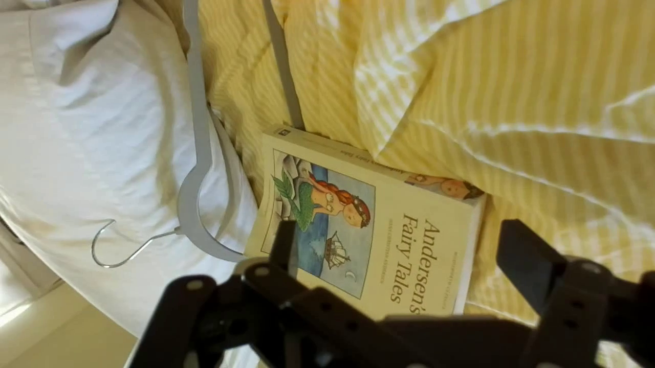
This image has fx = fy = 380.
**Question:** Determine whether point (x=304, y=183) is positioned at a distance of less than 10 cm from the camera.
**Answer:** No

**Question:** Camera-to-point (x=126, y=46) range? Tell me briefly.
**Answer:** The depth of point (x=126, y=46) is 30.0 cm.

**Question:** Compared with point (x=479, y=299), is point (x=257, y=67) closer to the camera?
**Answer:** No

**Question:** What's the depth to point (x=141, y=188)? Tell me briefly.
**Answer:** Along the camera's viewing axis, point (x=141, y=188) is 34.6 cm out.

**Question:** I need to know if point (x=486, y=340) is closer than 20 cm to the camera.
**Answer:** Yes

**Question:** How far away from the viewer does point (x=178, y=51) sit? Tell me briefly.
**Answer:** From the lens, point (x=178, y=51) is about 34.0 cm away.

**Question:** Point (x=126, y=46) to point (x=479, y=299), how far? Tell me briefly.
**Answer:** The estimated distance from point (x=479, y=299) to point (x=126, y=46) is 33.7 cm.

